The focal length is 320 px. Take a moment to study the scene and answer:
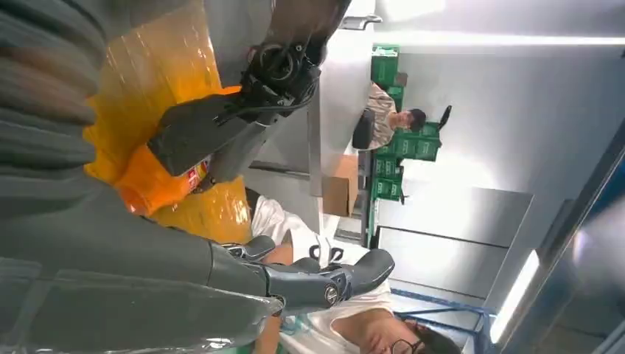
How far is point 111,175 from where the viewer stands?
1.192ft

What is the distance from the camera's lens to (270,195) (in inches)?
57.20

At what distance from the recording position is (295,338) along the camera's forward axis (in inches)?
37.31

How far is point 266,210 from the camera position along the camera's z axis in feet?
3.71

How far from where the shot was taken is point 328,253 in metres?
0.90

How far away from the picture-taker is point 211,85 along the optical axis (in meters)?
0.53

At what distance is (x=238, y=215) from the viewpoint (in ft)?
2.22
